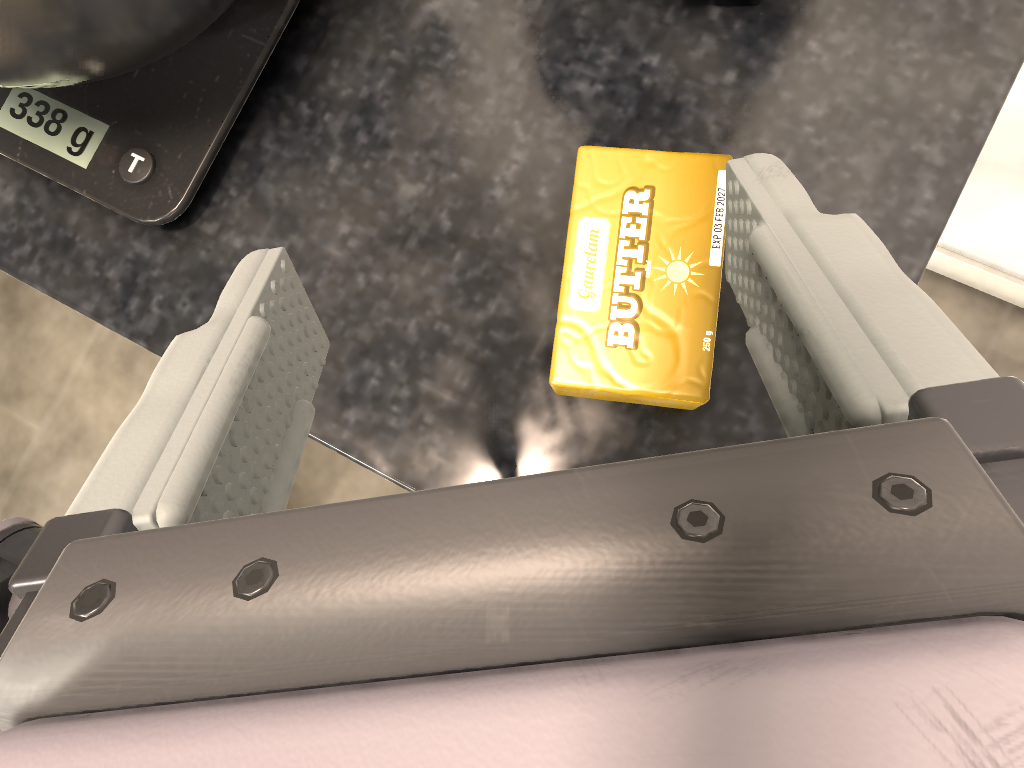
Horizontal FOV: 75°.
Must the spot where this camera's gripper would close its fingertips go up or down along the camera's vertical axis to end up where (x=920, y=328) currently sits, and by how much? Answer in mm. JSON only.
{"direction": "down", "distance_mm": 21}

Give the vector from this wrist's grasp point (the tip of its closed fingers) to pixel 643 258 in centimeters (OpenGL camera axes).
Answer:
(5.2, 2.1, -11.1)

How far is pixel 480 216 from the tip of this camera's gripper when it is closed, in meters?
0.173

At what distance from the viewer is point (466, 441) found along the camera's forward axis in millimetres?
303

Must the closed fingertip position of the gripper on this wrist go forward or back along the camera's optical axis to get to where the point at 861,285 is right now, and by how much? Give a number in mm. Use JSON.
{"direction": "back", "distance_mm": 54}

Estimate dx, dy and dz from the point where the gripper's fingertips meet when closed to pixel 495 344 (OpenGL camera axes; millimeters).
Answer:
(-7, -10, -156)

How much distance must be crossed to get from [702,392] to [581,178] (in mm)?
98

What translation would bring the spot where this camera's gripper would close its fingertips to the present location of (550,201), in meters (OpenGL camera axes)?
(0.019, 0.057, -0.161)

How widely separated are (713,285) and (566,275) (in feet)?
0.186

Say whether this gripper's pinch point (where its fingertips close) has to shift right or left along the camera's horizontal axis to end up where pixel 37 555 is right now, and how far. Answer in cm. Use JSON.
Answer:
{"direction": "left", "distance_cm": 6.1}

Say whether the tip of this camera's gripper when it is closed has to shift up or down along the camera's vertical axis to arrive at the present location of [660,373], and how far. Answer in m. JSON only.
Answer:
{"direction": "down", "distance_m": 0.024}

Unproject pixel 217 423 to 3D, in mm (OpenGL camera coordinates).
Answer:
(-47, -6, -106)

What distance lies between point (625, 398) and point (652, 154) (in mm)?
98

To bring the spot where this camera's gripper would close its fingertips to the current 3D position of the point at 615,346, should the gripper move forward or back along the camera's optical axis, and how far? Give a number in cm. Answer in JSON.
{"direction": "forward", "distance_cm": 10.9}

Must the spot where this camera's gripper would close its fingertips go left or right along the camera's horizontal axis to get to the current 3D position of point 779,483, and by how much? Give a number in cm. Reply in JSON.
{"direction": "right", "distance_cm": 2.6}

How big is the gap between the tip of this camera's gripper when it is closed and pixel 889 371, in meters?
0.086

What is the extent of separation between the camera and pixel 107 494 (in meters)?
0.095

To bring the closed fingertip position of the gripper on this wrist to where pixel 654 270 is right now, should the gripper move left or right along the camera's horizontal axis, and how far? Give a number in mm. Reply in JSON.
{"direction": "right", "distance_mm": 56}

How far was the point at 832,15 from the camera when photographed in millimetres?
305

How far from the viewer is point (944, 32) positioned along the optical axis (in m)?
0.297
